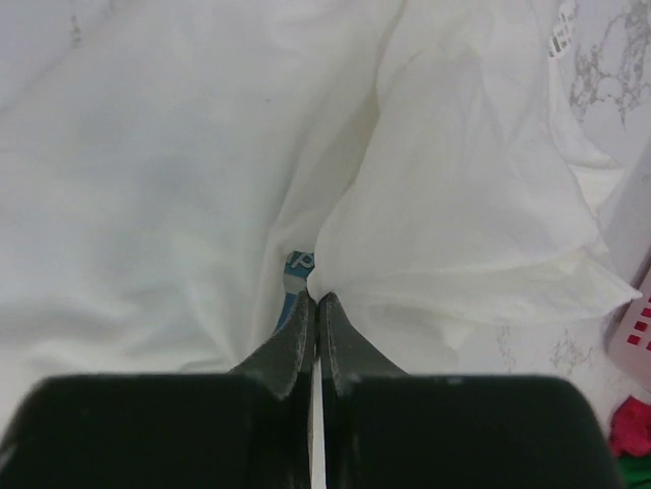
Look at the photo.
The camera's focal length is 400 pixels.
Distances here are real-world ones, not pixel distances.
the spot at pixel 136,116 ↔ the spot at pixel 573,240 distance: 25 cm
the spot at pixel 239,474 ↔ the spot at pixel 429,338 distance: 22 cm
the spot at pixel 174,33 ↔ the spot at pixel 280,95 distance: 5 cm
